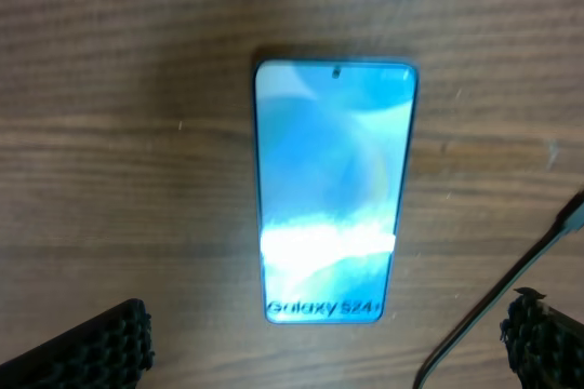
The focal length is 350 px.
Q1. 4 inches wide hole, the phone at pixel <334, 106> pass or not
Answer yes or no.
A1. yes

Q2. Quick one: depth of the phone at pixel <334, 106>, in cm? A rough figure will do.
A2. 16 centimetres

